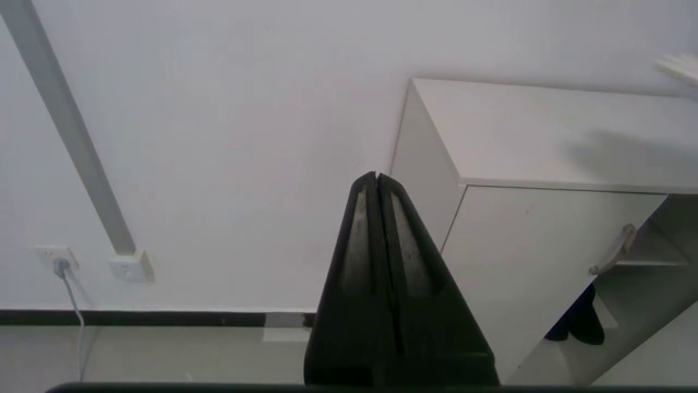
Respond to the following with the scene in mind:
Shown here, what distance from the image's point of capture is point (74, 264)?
2.774 feet

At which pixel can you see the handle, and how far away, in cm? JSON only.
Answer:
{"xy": [623, 250], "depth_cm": 44.0}

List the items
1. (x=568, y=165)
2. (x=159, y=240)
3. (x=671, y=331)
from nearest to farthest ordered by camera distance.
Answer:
(x=568, y=165), (x=671, y=331), (x=159, y=240)

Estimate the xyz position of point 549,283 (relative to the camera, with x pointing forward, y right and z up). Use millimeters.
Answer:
(481, 274, -112)

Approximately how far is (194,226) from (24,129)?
1.075 feet

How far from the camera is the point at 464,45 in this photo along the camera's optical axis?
1.809 ft

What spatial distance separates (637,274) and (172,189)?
37.45 inches

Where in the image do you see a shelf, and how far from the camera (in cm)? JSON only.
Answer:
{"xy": [654, 262], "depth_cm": 62.2}

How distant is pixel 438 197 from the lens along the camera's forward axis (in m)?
0.42

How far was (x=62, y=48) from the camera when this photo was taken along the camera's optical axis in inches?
20.68

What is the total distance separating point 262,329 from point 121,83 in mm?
748

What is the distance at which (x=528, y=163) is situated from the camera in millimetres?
387

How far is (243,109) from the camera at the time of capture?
60.2cm

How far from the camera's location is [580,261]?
453mm

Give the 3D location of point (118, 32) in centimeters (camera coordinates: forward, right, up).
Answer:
(51.4, -33.0, 24.3)

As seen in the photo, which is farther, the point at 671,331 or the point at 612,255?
the point at 671,331

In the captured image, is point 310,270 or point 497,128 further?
point 310,270

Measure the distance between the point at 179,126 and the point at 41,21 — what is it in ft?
0.71

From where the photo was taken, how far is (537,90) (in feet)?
1.88
